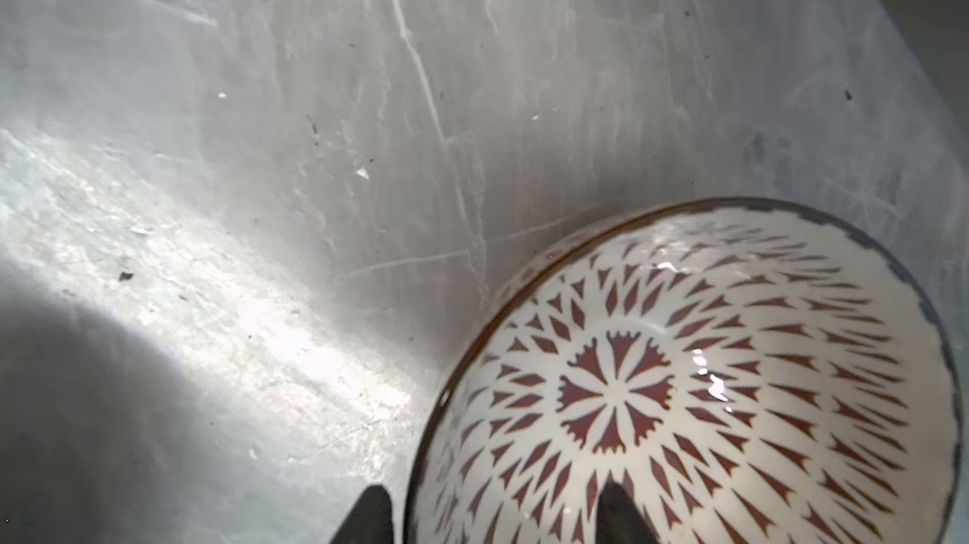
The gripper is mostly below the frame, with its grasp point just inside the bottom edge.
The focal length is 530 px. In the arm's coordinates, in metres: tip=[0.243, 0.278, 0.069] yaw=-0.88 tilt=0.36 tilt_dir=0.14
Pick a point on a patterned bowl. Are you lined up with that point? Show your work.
Patterned bowl: pixel (714, 362)
Where the gripper would land: (460, 369)
Error right in the picture ≈ 0.068 m
Error up in the picture ≈ 0.004 m
Picture right, in the arm's axes = (cos(yaw), sin(yaw)) = (cos(-0.88), sin(-0.88)) = (0.637, -0.771)
Picture up, in the arm's axes = (-sin(yaw), cos(yaw)) = (0.771, 0.637)
Move = error right × picture right + error up × picture up = 0.068 × (0.637, -0.771) + 0.004 × (0.771, 0.637) = (0.046, -0.050) m
Target = tip + move = (0.243, 0.278) + (0.046, -0.050) = (0.289, 0.228) m
Length of the move = √(0.046² + (-0.050)²) = 0.068 m
Lined up (within 0.02 m)? 0.068 ≥ 0.02, so no
